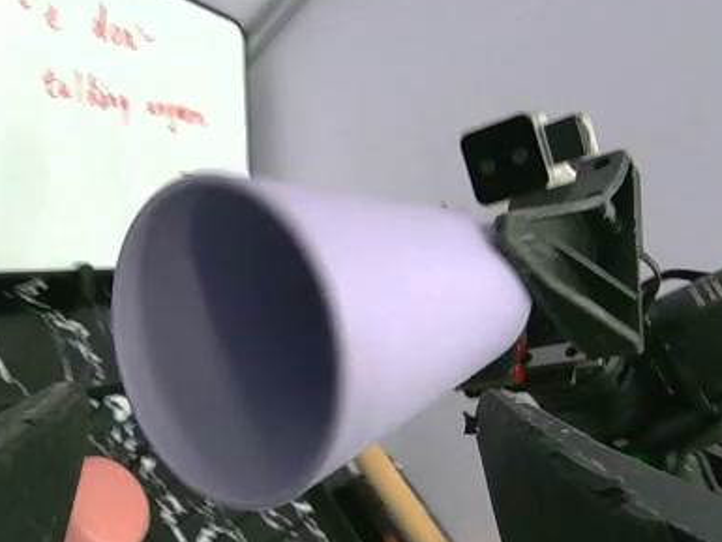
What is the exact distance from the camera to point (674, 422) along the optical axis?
14.35 inches

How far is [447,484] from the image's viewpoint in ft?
2.825

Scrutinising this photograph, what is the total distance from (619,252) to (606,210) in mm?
18

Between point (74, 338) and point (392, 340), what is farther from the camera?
point (74, 338)

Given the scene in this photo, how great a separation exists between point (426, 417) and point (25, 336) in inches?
18.64

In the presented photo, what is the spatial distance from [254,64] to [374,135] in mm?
190

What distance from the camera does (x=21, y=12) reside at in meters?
0.588

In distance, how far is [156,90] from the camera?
0.741 m

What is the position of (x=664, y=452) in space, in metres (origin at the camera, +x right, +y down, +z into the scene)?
(0.149, 0.090, 0.370)

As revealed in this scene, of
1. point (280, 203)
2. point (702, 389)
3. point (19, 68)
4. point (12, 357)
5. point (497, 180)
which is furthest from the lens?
point (19, 68)

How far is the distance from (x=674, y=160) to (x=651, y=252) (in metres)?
0.092

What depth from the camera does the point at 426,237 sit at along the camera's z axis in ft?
0.697

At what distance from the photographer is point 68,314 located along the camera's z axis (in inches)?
24.75

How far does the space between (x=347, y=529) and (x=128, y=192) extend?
1.286 ft

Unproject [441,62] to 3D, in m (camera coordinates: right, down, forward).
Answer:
(0.088, -0.232, 0.842)

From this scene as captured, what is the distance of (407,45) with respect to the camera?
85.6 cm

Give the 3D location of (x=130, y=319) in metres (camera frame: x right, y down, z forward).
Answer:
(-0.067, 0.014, 0.205)

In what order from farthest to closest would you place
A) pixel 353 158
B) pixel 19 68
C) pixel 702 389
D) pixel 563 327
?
1. pixel 353 158
2. pixel 19 68
3. pixel 702 389
4. pixel 563 327

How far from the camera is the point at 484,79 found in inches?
32.46

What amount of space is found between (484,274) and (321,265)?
8.3 centimetres

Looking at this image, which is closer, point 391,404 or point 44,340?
point 391,404

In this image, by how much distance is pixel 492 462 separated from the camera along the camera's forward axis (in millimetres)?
143
